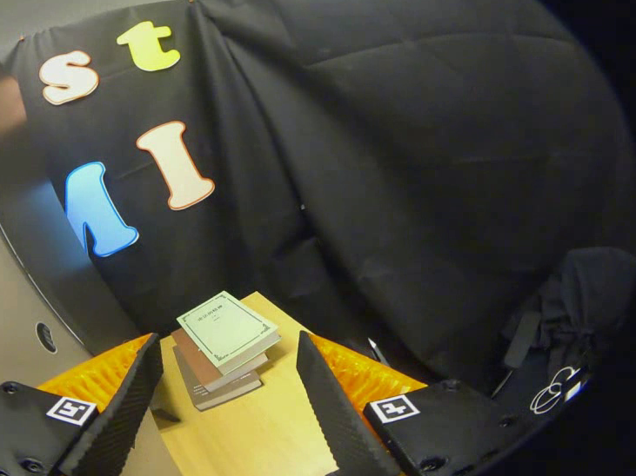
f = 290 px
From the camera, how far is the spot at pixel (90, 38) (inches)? 16.9 in
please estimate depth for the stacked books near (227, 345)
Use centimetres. 51.2 cm
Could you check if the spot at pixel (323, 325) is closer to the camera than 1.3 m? yes
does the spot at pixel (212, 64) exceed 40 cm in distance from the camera yes
